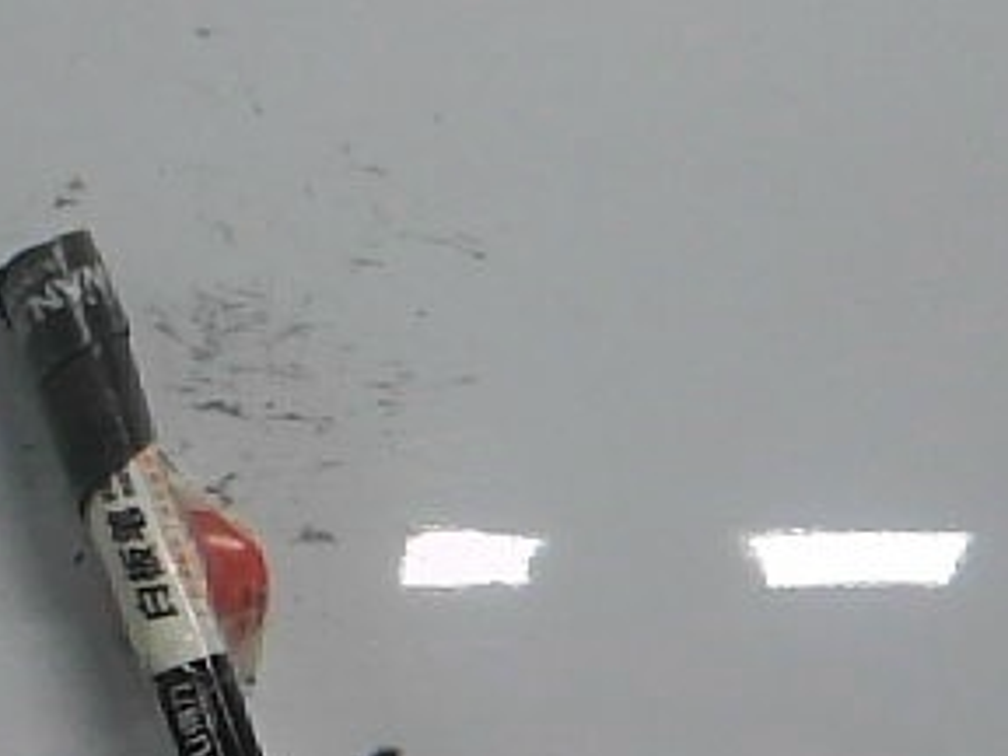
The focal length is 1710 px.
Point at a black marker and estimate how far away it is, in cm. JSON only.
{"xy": [50, 288], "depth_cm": 30.6}
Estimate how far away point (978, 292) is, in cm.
34.2
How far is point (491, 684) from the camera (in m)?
0.331
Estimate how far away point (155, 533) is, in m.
0.307
